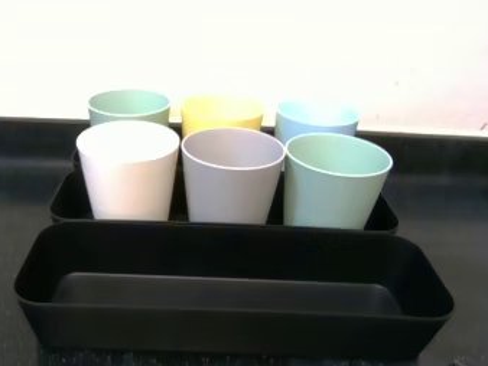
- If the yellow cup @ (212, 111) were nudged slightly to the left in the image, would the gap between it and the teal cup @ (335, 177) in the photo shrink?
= no
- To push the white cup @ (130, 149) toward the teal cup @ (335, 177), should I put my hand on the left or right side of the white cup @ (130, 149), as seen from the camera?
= left
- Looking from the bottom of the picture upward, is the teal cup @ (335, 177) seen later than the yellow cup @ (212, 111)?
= no
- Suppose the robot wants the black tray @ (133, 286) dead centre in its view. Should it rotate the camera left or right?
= left
